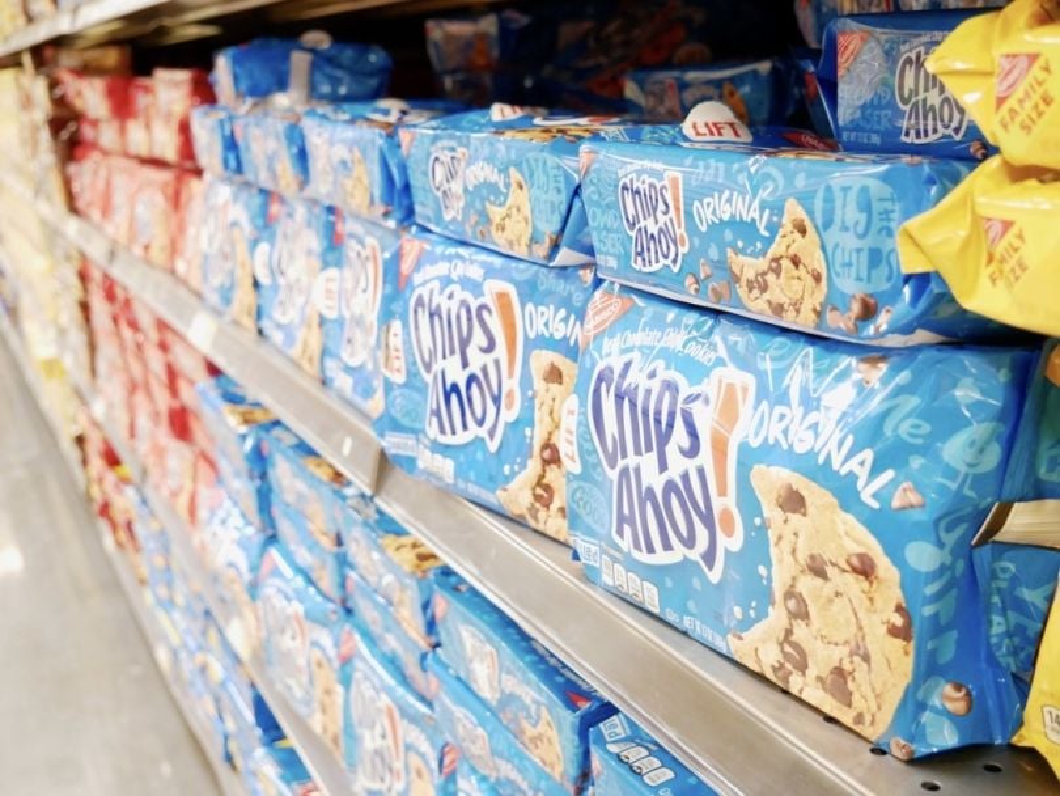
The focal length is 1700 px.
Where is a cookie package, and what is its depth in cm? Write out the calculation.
Pixel: (804, 506)
Edge pixels: (588, 344), (1020, 690)
Apparent span = √((1020 − 588)² + (690 − 344)²) = 553 px
Real span ≈ 22.0 cm
Distance from the camera = focal length × real span / apparent span = 1700 × 22.0 / 553 = 67.6 cm
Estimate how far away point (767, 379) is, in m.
0.693
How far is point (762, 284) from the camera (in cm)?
69.1
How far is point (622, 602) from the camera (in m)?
0.810
